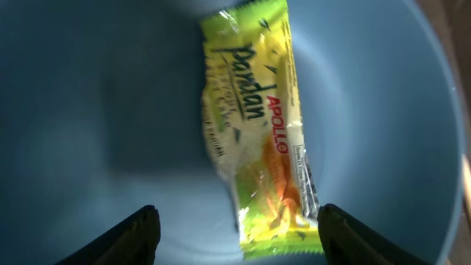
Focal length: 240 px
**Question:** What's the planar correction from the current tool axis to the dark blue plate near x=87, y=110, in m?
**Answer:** It's 0.071 m to the left and 0.032 m up in the gripper's frame.

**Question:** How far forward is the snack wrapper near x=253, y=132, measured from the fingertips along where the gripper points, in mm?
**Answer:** 37 mm in the pointing direction.

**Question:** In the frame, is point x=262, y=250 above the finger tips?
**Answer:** No.

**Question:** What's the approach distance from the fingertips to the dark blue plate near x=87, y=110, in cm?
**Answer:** Close to 3.6 cm.

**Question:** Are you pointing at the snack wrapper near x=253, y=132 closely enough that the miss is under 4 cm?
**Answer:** Yes

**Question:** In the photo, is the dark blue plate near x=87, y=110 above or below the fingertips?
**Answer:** The dark blue plate near x=87, y=110 appears above the fingertips in the photo.

